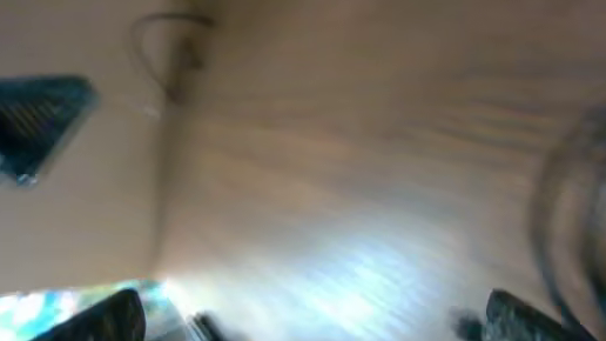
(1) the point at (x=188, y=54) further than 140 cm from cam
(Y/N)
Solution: N
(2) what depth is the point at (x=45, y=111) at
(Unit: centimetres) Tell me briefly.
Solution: 21.3 cm.
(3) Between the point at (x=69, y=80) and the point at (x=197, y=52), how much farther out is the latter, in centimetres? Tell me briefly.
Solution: The point at (x=197, y=52) sits 47.3 cm further back.
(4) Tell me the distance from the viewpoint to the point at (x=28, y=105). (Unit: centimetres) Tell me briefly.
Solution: Around 21.0 cm.
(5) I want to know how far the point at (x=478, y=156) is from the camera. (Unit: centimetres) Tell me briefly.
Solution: About 23.4 cm.
